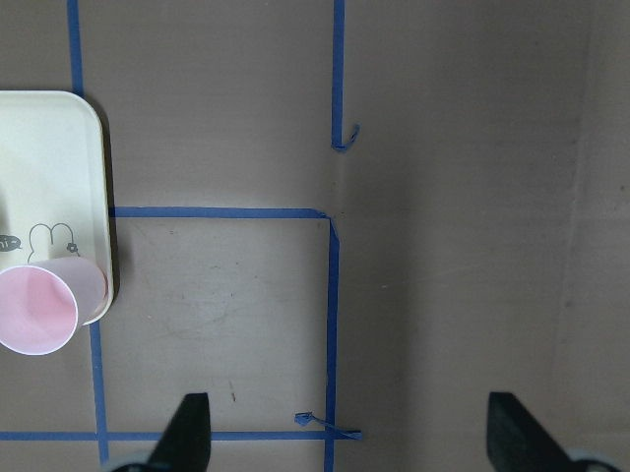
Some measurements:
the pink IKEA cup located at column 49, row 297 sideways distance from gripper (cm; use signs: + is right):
-28
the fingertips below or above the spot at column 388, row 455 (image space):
above
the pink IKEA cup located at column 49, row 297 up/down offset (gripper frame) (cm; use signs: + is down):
3
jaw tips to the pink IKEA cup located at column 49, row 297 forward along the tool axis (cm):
28
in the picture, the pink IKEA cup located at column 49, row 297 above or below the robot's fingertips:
above
